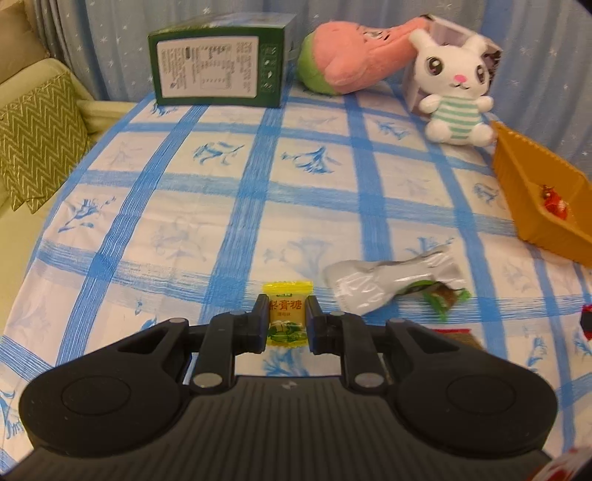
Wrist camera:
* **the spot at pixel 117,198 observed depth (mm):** 251
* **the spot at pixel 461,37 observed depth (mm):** 290
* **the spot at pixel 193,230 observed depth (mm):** 235
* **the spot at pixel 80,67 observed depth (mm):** 749
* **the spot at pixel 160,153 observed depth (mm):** 299
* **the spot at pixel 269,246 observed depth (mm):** 232
